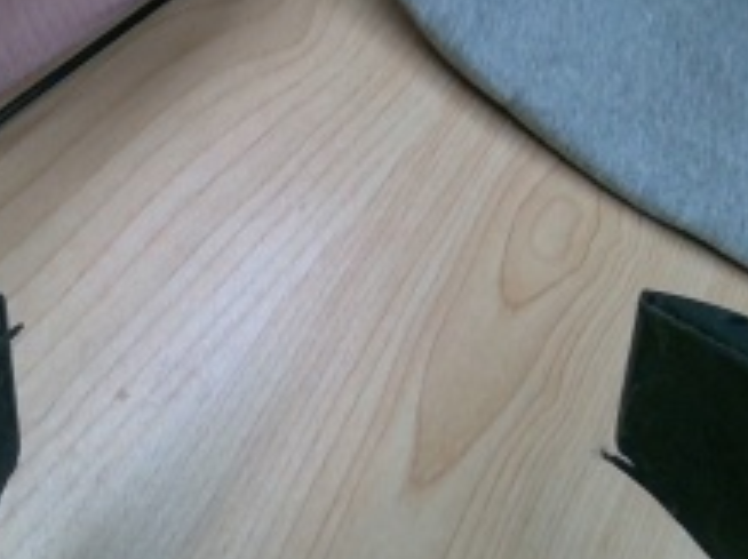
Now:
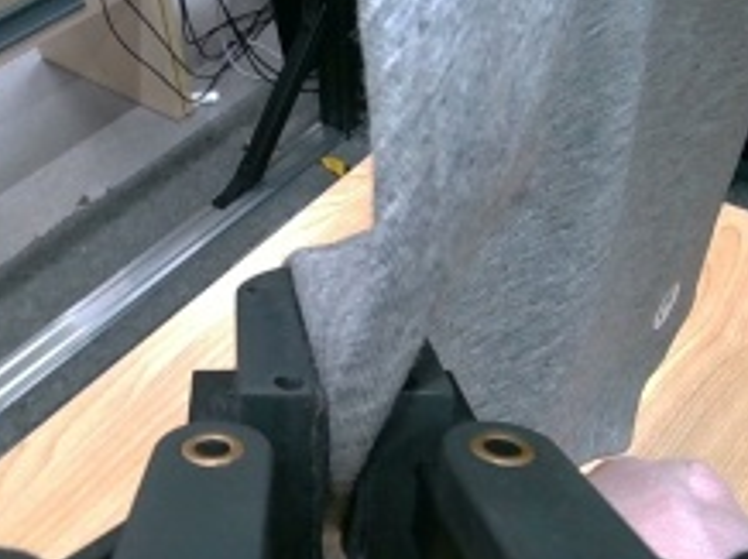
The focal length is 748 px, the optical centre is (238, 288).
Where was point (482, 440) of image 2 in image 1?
on the gripper
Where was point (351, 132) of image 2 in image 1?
out of view
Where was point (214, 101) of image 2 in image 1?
out of view
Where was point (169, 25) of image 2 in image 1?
out of view
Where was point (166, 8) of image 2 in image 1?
out of view
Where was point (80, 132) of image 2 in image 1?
out of view
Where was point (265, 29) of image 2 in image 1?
out of view
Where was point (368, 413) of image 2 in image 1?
moved
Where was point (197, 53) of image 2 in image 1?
out of view
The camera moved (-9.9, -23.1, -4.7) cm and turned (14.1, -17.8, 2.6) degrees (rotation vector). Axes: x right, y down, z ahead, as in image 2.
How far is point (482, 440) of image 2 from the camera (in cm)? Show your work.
Match in image 1: it moves with the camera, so can't triangulate
Estimated depth ≈ 7.5 cm
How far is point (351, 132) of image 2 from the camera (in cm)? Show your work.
Match in image 1: out of view, so can't triangulate
Estimated depth ≈ 162.6 cm
